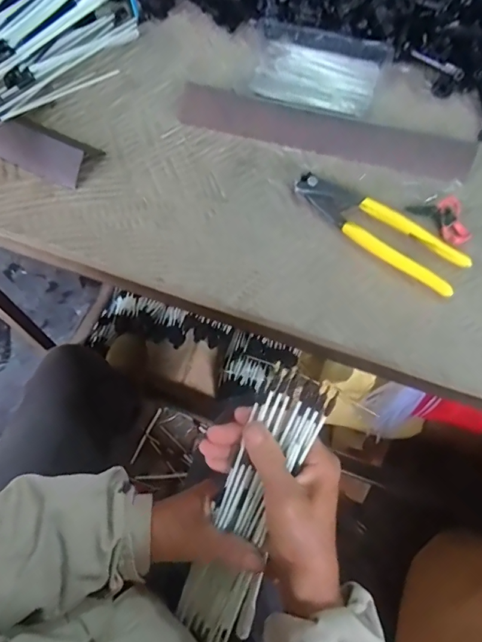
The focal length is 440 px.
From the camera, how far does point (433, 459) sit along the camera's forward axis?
1.115 meters

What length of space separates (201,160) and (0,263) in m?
1.104

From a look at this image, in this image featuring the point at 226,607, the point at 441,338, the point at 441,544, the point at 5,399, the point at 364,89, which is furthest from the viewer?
the point at 5,399

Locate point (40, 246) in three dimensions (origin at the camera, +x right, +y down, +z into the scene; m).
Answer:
(-0.171, -0.063, 0.373)

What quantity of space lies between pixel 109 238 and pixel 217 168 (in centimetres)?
12.4

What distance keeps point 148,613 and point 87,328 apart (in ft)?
2.700

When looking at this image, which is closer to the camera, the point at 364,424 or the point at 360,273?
the point at 360,273

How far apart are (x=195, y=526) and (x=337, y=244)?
26.2 cm

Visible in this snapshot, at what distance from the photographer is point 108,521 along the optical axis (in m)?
0.333

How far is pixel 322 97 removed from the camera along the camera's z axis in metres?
0.462

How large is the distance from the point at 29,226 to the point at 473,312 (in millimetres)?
382

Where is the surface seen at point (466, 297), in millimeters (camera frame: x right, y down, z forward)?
(189, -19, 369)

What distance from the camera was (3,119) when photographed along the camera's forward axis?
37.8cm

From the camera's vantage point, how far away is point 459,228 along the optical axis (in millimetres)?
396

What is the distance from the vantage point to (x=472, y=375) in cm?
34.4

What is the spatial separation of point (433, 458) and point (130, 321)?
82.5 cm

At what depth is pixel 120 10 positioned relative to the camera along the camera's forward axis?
50.6 centimetres

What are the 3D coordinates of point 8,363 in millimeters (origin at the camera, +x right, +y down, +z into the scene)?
(-613, 113, 1158)

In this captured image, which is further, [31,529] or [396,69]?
[396,69]

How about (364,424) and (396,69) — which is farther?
(364,424)

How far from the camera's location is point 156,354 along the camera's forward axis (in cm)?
100.9

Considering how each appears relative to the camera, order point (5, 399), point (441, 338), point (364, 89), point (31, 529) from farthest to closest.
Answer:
point (5, 399) > point (364, 89) > point (441, 338) > point (31, 529)

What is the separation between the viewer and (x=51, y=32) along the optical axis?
0.411 m
